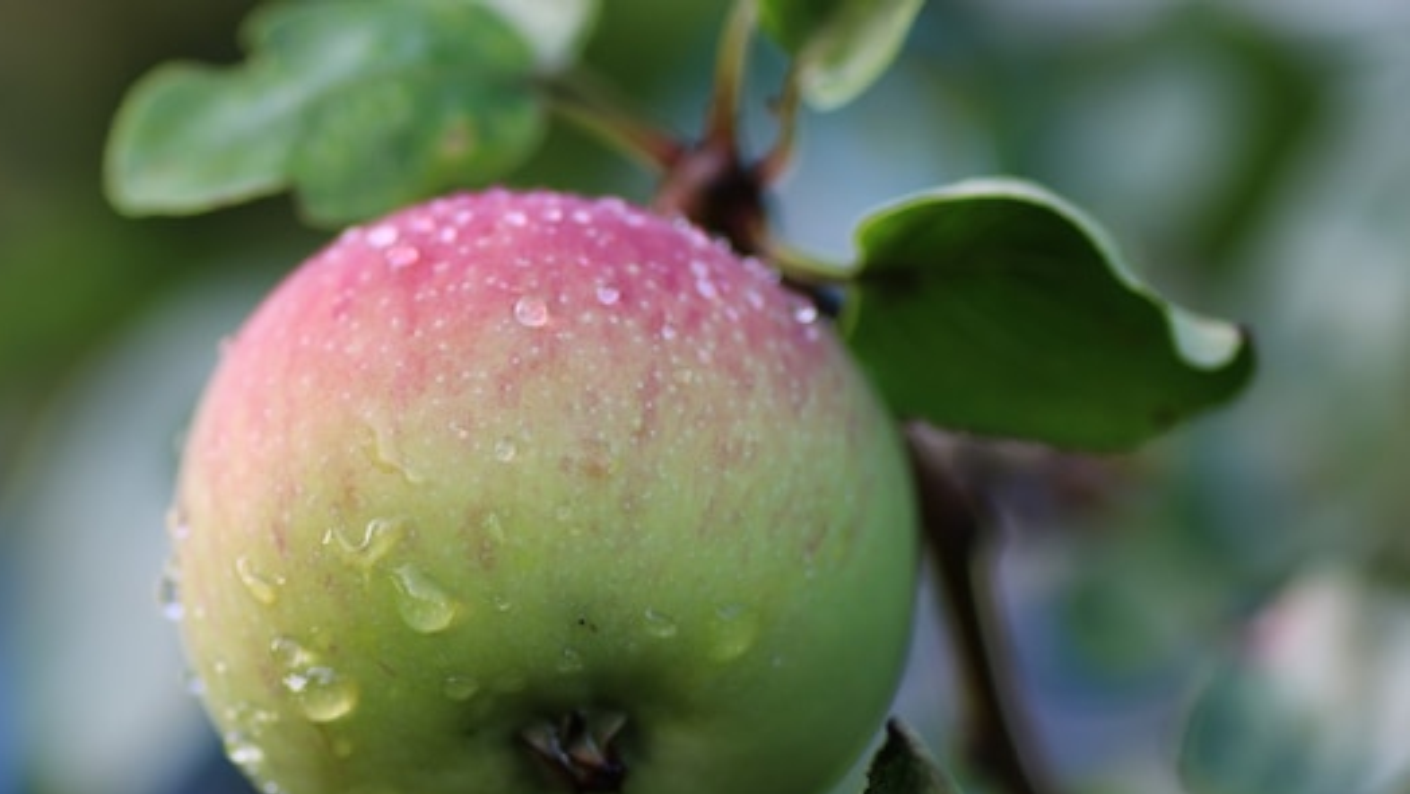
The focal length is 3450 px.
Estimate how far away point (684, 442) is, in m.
0.29
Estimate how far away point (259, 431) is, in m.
0.30
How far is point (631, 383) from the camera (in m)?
0.29
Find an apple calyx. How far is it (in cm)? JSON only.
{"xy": [579, 749], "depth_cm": 30.4}
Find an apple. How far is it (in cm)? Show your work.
Pixel: (542, 547)
Opposite edges: (176, 499), (908, 601)
Size in pixels = sqrt((908 - 176)^2 + (601 - 499)^2) = 739 px
Actual size ≈ 6.4 cm
Depth = focal length * actual size / size in pixels = 3450 * 6.4 / 739 = 29.9 cm
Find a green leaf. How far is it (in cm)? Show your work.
Pixel: (1029, 321)
Opposite edges: (862, 267), (1233, 391)
Size in pixels = sqrt((1233 - 862)^2 + (391 - 267)^2) = 391 px
Actual size ≈ 3.7 cm
Depth = focal length * actual size / size in pixels = 3450 * 3.7 / 391 = 32.6 cm
